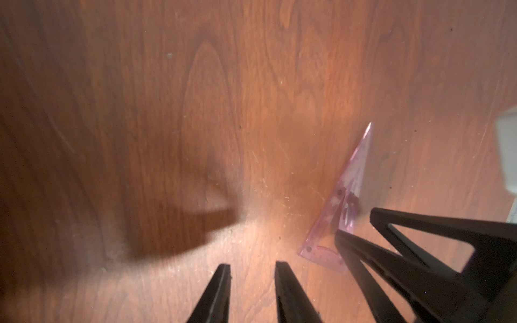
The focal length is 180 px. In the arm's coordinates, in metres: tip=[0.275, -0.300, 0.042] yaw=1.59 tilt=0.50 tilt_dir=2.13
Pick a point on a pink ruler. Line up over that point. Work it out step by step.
Pink ruler: pixel (338, 216)
Where the gripper would land: (238, 236)
Gap right in the picture: about 0.090 m
Gap up in the picture: about -0.005 m, ignoring height (the point only appears above the landing spot because of the viewpoint)
Picture right, in the arm's axes = (cos(yaw), sin(yaw)) = (cos(1.59), sin(1.59)) = (-0.019, 1.000)
Picture up, in the arm's axes = (-sin(yaw), cos(yaw)) = (-1.000, -0.019)
Move = gap right * picture right + gap up * picture up = 0.090 * (-0.019, 1.000) + (-0.005) * (-1.000, -0.019) = (0.003, 0.090) m
Target = tip + move = (0.275, -0.300) + (0.003, 0.090) = (0.278, -0.210) m
Length of the move = sqrt(0.003^2 + 0.090^2) = 0.090 m
Already lined up (within 0.02 m)? 0.090 >= 0.02, so no
